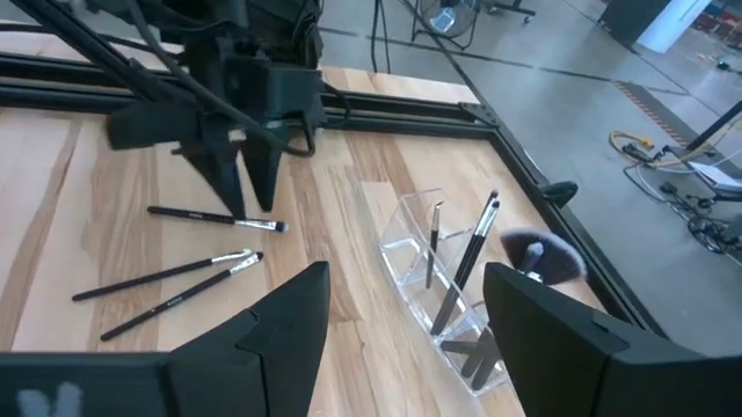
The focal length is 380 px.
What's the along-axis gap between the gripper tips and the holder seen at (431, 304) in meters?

0.233 m from the fingertips.

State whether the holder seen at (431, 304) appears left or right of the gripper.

Right, I think.

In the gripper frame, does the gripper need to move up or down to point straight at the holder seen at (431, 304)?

Shift down.

